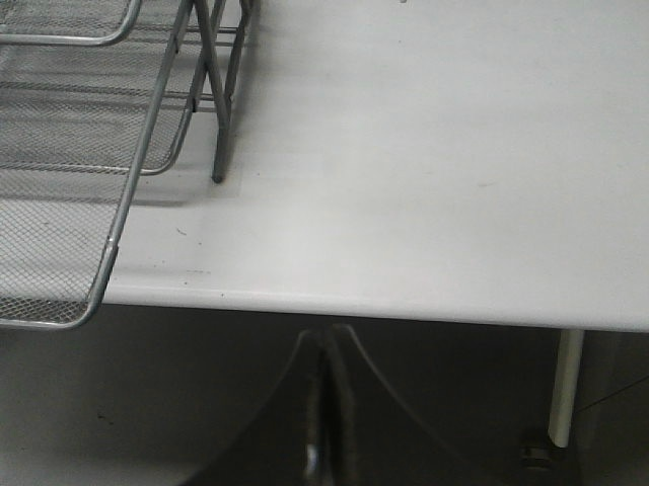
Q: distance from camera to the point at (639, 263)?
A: 40.9 cm
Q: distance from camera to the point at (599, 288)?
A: 39.8 cm
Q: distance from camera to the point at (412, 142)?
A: 47.8 cm
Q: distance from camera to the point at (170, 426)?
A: 104.6 cm
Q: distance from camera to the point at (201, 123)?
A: 49.4 cm
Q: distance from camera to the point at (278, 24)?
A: 56.8 cm
